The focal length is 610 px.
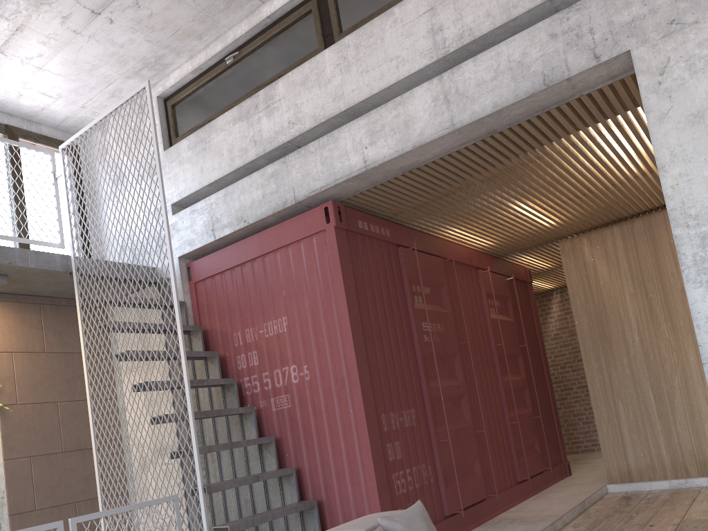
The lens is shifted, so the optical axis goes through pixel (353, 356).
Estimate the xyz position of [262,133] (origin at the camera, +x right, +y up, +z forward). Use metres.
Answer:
(-0.82, 2.00, 5.43)

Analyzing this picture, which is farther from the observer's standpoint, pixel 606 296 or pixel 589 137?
pixel 606 296

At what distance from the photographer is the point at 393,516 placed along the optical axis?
10.1 ft

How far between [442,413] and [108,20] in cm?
468

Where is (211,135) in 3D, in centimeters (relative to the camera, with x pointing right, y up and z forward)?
(-137, 212, 583)

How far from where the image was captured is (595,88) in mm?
4071

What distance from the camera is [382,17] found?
469cm

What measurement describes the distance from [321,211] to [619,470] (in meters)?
4.88

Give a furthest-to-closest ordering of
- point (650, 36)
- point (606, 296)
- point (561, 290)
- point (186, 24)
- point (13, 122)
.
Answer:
point (561, 290) → point (606, 296) → point (13, 122) → point (186, 24) → point (650, 36)

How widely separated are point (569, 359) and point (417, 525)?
9.37 m

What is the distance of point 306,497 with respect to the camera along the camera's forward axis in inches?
208

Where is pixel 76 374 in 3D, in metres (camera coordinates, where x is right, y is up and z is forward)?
(-2.86, -0.18, 6.25)

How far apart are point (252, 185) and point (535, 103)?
2.56 m

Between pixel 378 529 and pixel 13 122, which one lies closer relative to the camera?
pixel 378 529

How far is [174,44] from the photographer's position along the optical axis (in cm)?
576

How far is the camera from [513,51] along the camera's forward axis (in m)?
4.08

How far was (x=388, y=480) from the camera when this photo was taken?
5.04 metres

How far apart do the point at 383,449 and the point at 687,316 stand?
4.20m

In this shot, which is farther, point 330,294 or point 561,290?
point 561,290

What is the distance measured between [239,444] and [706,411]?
523 cm

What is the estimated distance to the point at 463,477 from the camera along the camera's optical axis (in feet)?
20.0

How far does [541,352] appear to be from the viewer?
348 inches

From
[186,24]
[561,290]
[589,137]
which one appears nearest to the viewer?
[589,137]
